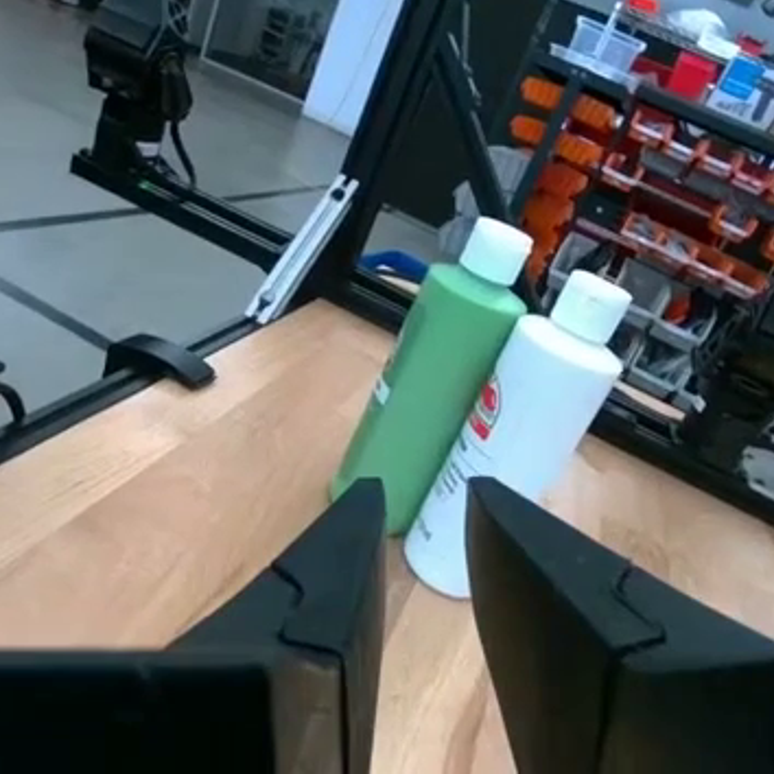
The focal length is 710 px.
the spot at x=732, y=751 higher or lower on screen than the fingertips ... lower
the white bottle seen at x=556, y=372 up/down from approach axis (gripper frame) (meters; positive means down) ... 0.04
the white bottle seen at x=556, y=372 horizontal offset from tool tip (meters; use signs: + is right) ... 0.07
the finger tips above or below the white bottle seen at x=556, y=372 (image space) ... below
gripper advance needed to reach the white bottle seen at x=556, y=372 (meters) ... 0.18
